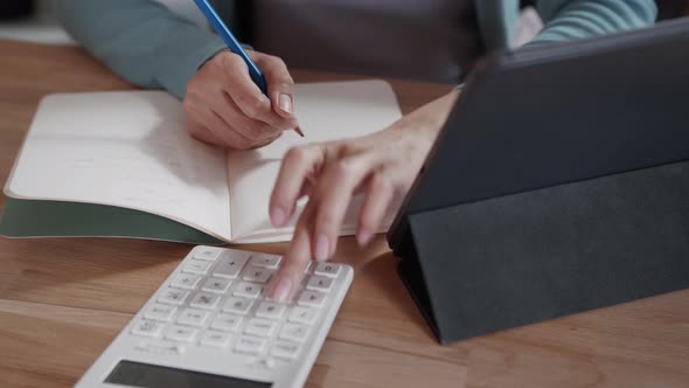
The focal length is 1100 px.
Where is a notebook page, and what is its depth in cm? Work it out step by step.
Position in the image: (123, 159)
Endpoints: (27, 136), (225, 182)
Size in the image = sqrt((225 - 27)^2 + (182 - 136)^2) = 203 px
True size ≈ 12.8 cm
Depth = focal length * true size / size in the image = 1100 * 12.8 / 203 = 69.4 cm
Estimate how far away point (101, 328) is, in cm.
59.6
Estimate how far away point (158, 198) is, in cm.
64.5
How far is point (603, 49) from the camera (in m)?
0.517
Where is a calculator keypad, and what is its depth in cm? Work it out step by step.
Position in the image: (236, 305)
Endpoints: (145, 310), (325, 300)
Size in the image = sqrt((325 - 145)^2 + (310 - 300)^2) = 180 px
True size ≈ 9.6 cm
Depth = focal length * true size / size in the image = 1100 * 9.6 / 180 = 58.7 cm
